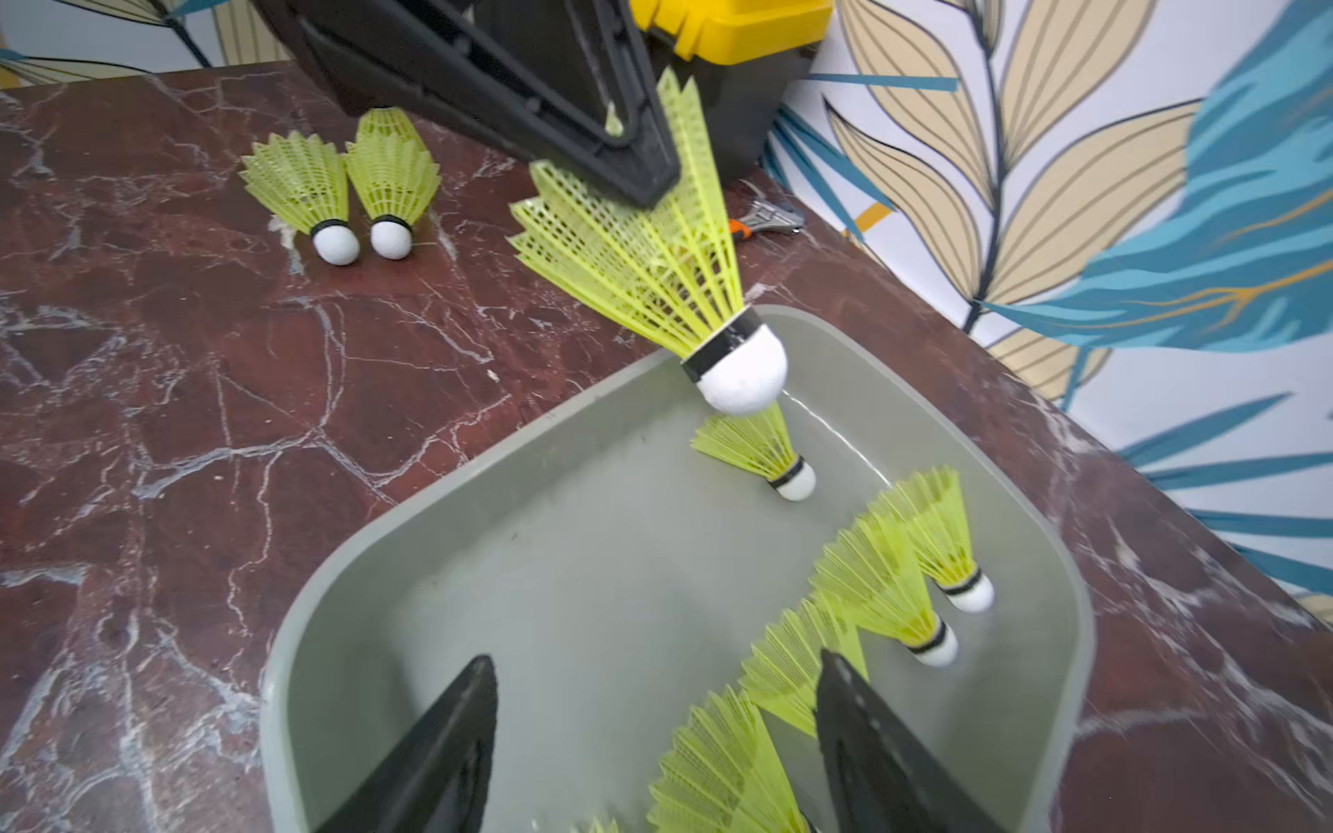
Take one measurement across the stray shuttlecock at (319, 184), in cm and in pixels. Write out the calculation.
Actual span ≈ 5.7 cm
Opposite edges: (286, 222), (342, 160)
Span in the image = √((342 - 286)² + (222 - 160)²) = 84 px
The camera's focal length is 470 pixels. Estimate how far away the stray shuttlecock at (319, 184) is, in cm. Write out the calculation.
Depth = focal length × actual span / span in the image = 470 × 5.7 / 84 = 31.9 cm
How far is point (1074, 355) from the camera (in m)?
0.44
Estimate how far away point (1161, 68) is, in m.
0.33
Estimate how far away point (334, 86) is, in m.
0.12
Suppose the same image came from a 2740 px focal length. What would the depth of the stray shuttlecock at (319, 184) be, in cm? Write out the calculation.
Depth = focal length × actual span / span in the image = 2740 × 5.7 / 84 = 185.9 cm
